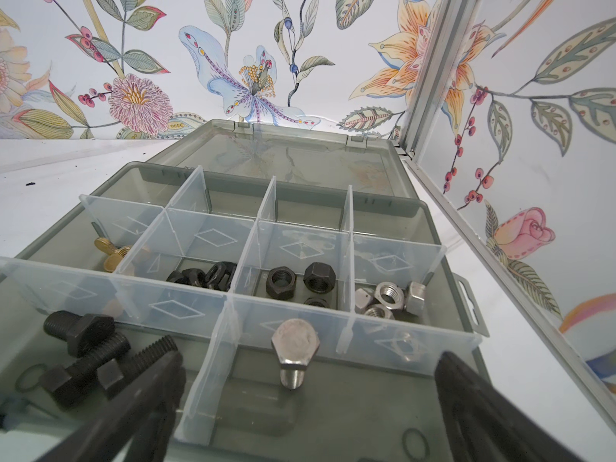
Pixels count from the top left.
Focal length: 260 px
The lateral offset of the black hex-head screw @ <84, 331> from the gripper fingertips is 14.4 cm left.
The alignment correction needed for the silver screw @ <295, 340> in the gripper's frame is 0.8 cm left and 3.1 cm down.
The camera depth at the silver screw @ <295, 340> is 14.3 cm.
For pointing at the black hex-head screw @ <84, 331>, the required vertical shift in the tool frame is down.
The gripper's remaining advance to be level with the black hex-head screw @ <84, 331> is 5.5 cm.
